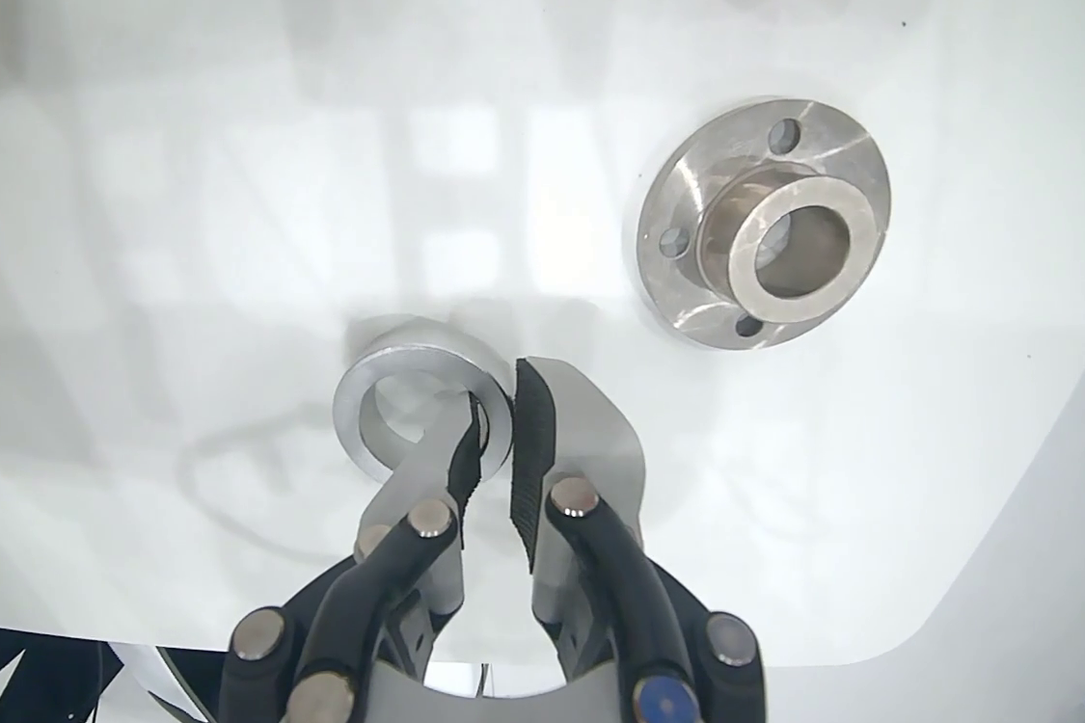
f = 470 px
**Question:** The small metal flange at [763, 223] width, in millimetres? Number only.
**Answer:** 60

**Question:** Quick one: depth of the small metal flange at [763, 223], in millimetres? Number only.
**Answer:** 93

